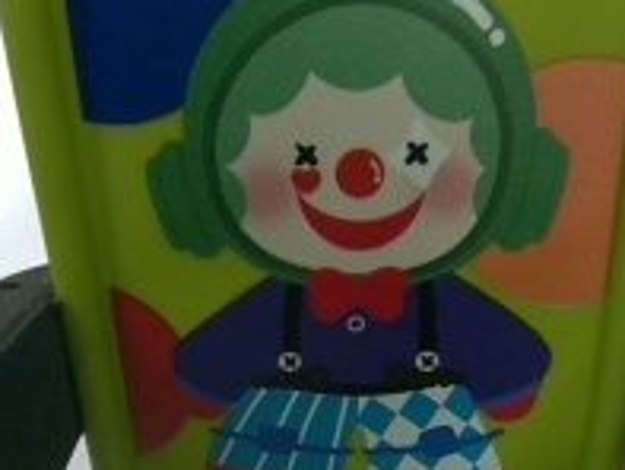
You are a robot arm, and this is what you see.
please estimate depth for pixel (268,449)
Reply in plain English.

Looks like 9 cm.

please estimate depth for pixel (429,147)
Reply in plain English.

Looks like 7 cm.

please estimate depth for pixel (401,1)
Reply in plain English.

Looks like 7 cm.

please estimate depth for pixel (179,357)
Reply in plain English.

Looks like 8 cm.

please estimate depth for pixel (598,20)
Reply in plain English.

Looks like 7 cm.

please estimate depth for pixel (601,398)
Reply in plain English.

Looks like 8 cm.

